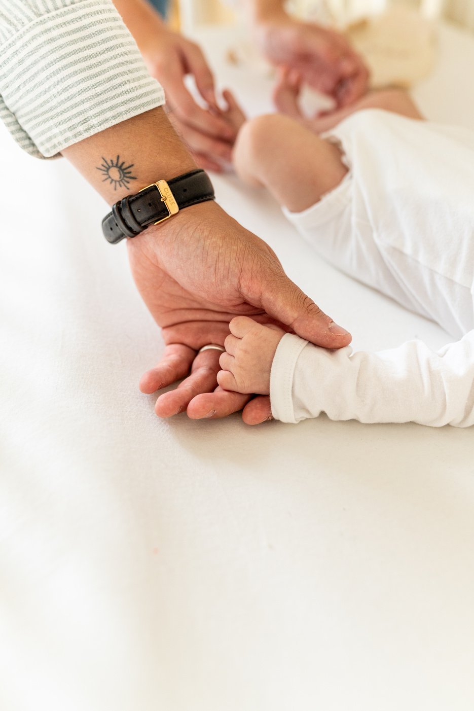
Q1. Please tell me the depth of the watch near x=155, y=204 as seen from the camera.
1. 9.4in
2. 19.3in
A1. 2. 19.3in

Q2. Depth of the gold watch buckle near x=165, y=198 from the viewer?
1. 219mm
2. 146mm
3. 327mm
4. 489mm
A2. 4. 489mm

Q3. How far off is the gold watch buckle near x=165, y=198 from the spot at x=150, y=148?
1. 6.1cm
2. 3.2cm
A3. 2. 3.2cm

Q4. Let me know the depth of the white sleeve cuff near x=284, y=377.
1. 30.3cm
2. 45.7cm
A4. 2. 45.7cm

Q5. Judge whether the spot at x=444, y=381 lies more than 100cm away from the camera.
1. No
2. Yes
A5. 1. No

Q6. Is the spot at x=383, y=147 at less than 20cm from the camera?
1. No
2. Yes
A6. 1. No

